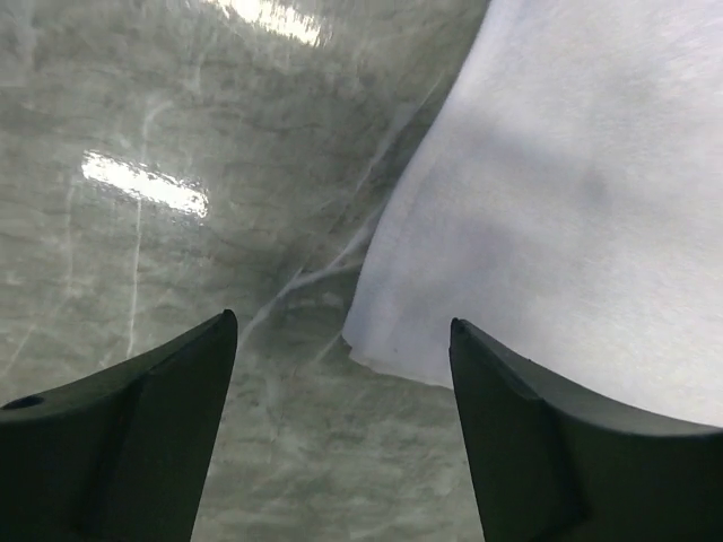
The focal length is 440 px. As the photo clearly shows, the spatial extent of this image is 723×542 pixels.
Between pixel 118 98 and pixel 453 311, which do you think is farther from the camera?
pixel 453 311

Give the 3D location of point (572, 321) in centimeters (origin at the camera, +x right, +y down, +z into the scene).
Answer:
(9.1, 2.0, 18.8)

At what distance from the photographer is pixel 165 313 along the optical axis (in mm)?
169

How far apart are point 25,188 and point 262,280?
0.276 feet

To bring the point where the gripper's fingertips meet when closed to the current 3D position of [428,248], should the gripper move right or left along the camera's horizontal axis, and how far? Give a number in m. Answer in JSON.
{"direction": "right", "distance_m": 0.032}

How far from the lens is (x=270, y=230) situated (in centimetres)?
16.1

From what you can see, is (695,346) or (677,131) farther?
(695,346)

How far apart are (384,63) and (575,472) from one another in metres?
0.128

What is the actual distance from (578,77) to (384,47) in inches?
2.66

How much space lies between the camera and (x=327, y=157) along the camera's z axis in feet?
0.502

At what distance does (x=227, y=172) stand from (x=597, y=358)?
175 mm

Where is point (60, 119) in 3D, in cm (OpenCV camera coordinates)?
(-9.5, -4.9, 13.9)

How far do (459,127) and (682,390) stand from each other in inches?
6.64

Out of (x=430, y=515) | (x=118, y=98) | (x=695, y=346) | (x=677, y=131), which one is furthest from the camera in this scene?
(x=430, y=515)

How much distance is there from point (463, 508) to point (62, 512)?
20.8cm

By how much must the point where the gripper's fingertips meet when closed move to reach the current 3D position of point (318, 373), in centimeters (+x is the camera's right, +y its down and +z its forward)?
(-1.2, 2.4, 3.7)

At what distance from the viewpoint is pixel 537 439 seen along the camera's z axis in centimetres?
7.6

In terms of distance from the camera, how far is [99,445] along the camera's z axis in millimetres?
73

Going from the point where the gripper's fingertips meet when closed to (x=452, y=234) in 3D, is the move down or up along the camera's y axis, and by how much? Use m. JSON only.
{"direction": "up", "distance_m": 0.033}

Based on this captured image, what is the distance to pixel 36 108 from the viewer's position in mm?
138

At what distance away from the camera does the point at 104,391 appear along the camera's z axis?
0.082m

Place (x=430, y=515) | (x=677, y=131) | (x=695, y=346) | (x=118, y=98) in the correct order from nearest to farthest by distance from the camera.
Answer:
(x=118, y=98) → (x=677, y=131) → (x=695, y=346) → (x=430, y=515)

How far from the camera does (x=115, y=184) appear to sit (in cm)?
14.9

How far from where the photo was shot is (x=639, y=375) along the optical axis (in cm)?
20.3

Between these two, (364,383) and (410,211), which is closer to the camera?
(410,211)

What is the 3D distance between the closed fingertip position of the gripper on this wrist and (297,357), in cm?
4.2

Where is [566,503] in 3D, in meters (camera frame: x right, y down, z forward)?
(0.031, 0.035, 0.066)
